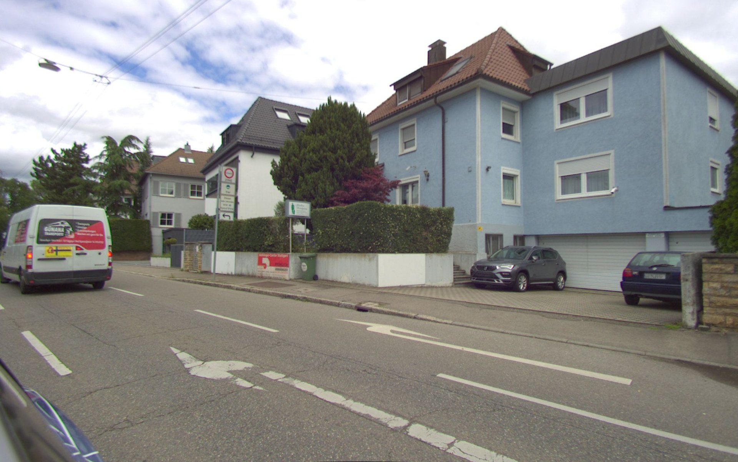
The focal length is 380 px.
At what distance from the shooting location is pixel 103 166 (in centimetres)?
3795

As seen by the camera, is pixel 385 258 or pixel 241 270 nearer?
pixel 385 258

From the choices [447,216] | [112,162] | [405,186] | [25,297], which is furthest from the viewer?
[112,162]

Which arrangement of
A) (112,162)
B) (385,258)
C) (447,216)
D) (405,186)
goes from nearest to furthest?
(385,258)
(447,216)
(405,186)
(112,162)

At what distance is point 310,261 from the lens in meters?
13.3

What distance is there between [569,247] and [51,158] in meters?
52.3

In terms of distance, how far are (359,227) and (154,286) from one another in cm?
628

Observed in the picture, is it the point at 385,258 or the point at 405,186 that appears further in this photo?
the point at 405,186

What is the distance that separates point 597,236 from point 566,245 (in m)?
1.20

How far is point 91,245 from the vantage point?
34.6 feet

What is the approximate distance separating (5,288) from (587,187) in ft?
61.5

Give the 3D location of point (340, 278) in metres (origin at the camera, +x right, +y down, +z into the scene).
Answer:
(-0.74, 1.51, 12.33)

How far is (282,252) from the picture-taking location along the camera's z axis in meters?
13.9

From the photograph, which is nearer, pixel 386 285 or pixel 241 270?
pixel 386 285

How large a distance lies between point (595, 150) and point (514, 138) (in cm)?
315

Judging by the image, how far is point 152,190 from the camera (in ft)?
120

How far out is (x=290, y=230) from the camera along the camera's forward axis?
1426 centimetres

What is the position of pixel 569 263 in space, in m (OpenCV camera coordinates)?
(8.15, 1.29, 15.13)

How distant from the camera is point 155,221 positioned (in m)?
36.5

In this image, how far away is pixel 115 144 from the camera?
39.1 metres

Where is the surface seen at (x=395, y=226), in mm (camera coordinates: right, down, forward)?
(1026, -82, 12285)

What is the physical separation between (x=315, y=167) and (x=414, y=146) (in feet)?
18.4

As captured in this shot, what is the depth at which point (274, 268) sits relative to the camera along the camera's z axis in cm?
1418
